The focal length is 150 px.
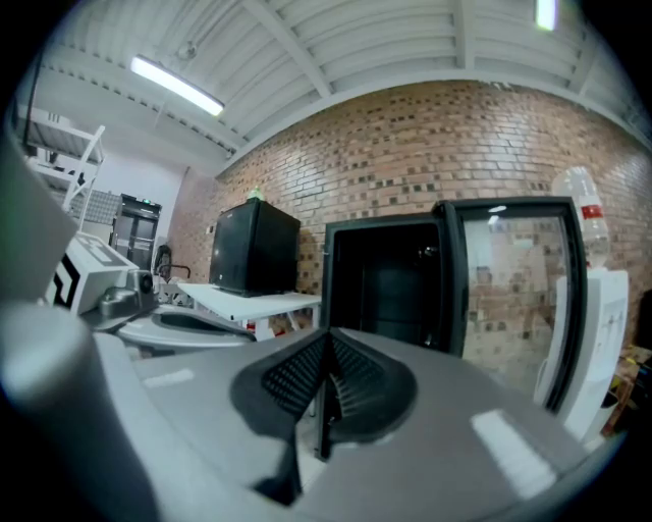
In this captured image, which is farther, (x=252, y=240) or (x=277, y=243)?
(x=277, y=243)

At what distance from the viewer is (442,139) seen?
2.189 ft

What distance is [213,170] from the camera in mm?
2281

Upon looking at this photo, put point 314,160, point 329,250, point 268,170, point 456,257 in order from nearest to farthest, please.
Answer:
point 456,257 → point 329,250 → point 314,160 → point 268,170

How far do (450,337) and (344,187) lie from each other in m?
0.955

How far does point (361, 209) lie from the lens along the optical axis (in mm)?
877

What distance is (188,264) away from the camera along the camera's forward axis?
7.921 feet

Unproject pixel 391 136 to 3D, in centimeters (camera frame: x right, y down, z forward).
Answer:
(43.2, -81.4, 83.1)

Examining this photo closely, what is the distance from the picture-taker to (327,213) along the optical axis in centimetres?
98.8

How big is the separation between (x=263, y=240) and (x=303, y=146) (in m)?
1.065

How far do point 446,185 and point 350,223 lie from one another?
0.647 m

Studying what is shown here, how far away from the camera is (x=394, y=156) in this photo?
2.659 feet

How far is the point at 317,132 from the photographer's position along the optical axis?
1.179 metres

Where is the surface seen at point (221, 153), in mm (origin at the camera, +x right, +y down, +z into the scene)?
(-1948, -1914, 2183)

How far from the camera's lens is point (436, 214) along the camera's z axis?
36.1 cm

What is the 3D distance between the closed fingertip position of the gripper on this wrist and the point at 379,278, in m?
0.659

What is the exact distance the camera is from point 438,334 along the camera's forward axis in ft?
1.039

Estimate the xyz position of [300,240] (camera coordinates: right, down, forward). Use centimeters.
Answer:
(-18.6, -11.7, 103.1)

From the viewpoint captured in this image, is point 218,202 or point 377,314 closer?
point 377,314

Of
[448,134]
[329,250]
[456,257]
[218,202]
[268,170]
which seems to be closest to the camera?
[456,257]

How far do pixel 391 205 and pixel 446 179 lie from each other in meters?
0.343

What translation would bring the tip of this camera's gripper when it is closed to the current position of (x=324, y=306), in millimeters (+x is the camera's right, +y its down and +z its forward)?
(-2, 105, 373)

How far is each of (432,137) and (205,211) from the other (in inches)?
129.99

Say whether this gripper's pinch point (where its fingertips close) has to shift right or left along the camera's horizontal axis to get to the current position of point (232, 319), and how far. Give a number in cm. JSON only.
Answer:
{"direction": "left", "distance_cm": 25.2}

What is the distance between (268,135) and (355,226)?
6.854 ft

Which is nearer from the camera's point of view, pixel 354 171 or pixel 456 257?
pixel 456 257

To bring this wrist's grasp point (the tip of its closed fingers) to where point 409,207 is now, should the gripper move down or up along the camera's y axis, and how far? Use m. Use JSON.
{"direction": "up", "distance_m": 0.319}
